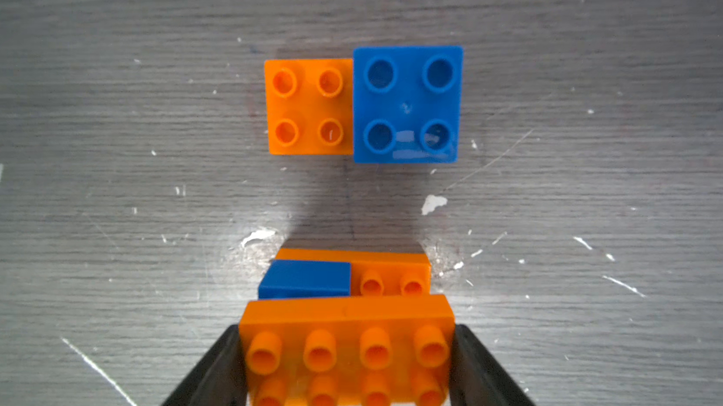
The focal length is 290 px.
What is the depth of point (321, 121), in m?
0.105
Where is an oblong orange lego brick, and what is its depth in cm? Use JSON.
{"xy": [384, 272], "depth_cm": 11.3}
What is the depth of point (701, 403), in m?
0.132
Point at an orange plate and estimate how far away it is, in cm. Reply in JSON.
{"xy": [309, 86], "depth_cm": 10.3}
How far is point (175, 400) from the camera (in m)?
0.066
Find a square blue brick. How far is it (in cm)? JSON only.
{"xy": [408, 80], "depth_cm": 8.2}
